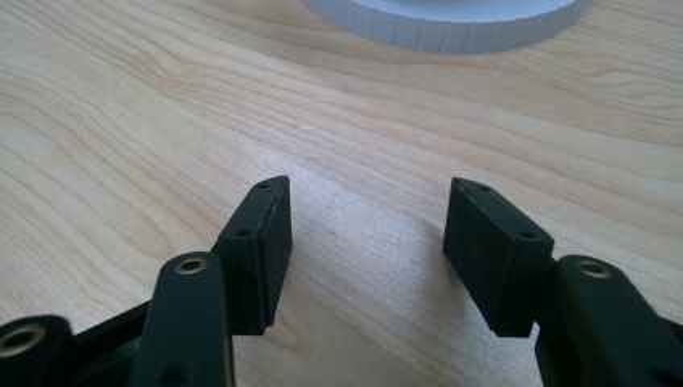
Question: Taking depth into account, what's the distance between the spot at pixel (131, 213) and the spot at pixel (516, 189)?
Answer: Around 0.129 m, point to point.

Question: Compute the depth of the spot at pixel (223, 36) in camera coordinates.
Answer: 0.158 m from the camera.

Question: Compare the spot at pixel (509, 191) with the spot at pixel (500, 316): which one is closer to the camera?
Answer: The spot at pixel (500, 316).

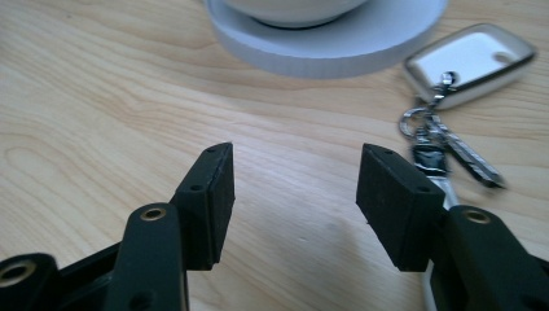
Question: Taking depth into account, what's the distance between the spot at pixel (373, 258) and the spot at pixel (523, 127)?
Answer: Around 0.106 m, point to point.

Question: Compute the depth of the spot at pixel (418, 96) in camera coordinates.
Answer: 0.154 m from the camera.

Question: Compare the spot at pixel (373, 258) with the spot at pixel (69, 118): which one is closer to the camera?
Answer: The spot at pixel (373, 258).

